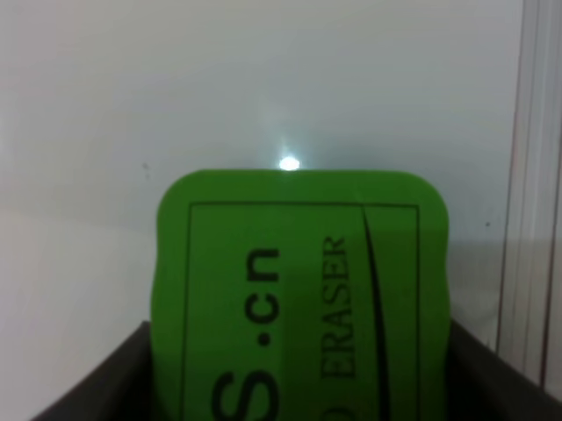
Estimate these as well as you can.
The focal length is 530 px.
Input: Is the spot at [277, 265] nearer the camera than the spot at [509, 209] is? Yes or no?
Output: Yes.
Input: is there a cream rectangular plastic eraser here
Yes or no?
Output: No.
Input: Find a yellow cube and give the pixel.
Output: I can't find the yellow cube in this picture.
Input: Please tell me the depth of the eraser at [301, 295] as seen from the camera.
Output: About 9.6 cm from the camera.
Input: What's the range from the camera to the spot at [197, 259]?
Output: 9.6 cm from the camera.
